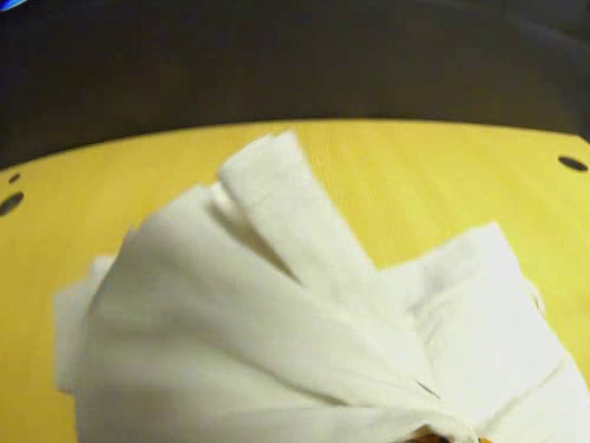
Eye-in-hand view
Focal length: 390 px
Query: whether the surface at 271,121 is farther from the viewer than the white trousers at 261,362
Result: Yes.
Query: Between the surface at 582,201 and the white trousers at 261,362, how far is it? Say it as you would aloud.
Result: Seventeen inches.
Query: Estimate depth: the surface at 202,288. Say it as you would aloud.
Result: Eight inches.
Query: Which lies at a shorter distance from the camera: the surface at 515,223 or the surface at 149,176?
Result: The surface at 515,223.
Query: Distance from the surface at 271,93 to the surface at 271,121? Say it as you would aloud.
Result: Two inches.
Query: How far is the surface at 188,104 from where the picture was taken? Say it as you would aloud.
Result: Eighteen inches.
